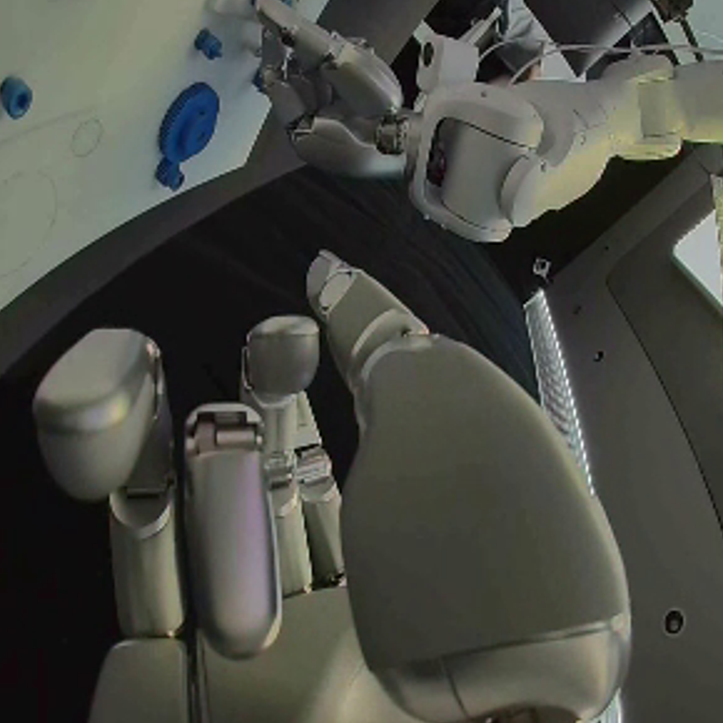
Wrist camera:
the depth at the spot at pixel <469, 295>? Give it in m. Number only. -> 2.16
Distance from the spot at pixel <602, 258> to the spot at pixel <469, 295>? Give it in m. Number only. -> 1.24
Distance of the spot at pixel <594, 432> from the lens? Give it in m. Number only. -> 1.55
I want to know how far the spot at pixel <435, 282> is from the camera. Give it in m. Number only. -> 1.86
Estimate the distance between the camera and the spot at pixel <602, 258>. Give it in m. Number only. -> 2.24
